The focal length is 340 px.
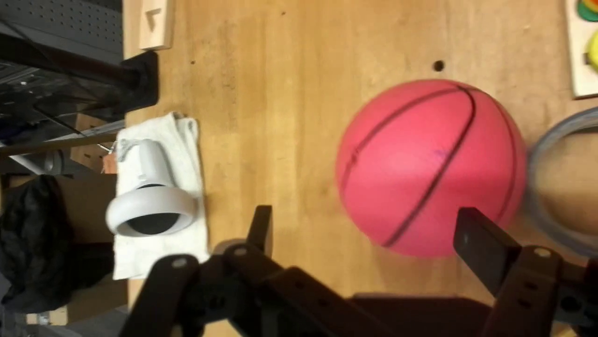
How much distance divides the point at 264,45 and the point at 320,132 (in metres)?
0.12

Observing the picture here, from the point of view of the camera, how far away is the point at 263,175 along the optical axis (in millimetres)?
384

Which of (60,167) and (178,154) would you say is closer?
(178,154)

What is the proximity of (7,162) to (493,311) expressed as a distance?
232.6 cm

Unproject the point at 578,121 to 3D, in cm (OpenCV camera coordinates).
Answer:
(16.4, -2.9, 20.3)

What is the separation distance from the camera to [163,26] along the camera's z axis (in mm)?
459

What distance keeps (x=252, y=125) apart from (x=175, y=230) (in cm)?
17.1

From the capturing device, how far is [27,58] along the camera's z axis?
0.38 meters

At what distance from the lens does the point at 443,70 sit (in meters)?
0.29

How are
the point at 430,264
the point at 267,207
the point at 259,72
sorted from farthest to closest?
the point at 259,72
the point at 430,264
the point at 267,207

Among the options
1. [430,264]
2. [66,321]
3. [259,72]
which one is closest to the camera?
[430,264]

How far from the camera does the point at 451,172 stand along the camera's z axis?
170 mm

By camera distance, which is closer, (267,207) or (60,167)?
(267,207)

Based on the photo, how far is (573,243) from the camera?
7.89 inches

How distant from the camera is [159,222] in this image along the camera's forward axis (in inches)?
16.69

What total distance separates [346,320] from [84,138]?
6.098 ft

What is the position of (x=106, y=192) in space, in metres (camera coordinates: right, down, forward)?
(-0.500, 0.055, 0.882)

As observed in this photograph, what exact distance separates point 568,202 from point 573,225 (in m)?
0.02

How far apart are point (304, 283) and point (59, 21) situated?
124.4cm

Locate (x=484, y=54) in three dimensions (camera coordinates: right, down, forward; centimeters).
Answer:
(14.5, -9.1, 27.1)

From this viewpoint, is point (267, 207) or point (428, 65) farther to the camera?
point (428, 65)

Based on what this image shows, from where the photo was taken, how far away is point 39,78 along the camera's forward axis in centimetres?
129.5

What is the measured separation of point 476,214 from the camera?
0.15m
